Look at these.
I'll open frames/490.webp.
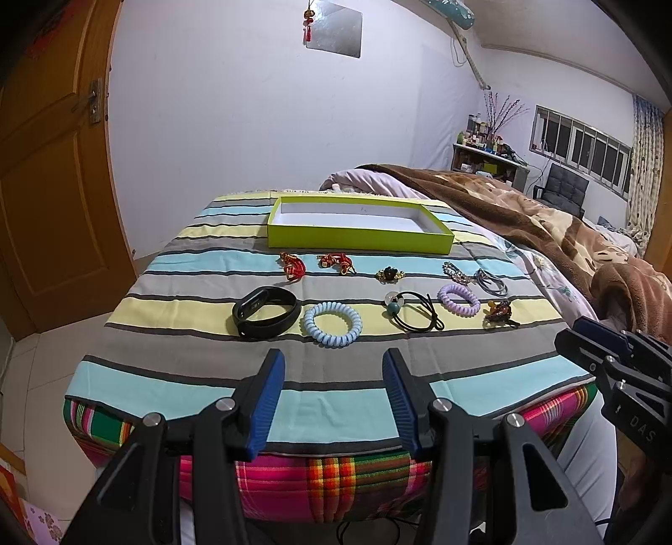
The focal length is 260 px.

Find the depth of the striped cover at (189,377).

6.9 in

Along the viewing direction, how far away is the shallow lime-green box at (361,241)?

13.9 in

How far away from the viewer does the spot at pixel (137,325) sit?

8.2 in

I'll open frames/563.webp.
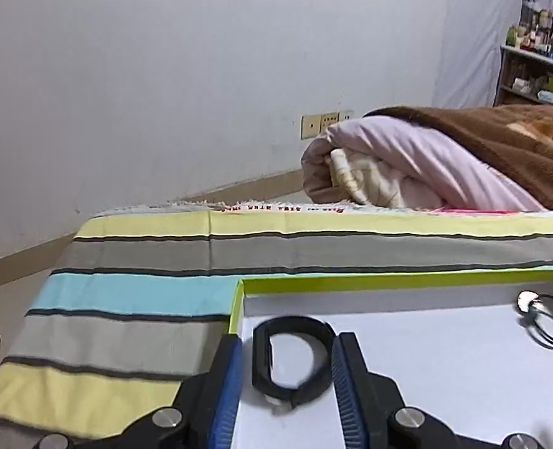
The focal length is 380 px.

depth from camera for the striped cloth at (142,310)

10.4 in

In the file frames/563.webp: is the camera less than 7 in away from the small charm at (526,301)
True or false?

false

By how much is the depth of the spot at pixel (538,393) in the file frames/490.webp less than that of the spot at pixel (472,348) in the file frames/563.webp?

2.8 in

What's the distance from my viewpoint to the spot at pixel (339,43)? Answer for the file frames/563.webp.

51.9 in

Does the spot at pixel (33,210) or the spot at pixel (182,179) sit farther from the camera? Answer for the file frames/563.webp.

the spot at pixel (182,179)

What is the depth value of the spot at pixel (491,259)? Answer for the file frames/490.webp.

14.5 in

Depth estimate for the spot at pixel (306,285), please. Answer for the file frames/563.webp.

10.1 in

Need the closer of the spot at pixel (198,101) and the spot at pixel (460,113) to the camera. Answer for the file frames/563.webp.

the spot at pixel (460,113)

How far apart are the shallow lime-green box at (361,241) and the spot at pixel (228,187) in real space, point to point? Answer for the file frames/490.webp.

46.3 in

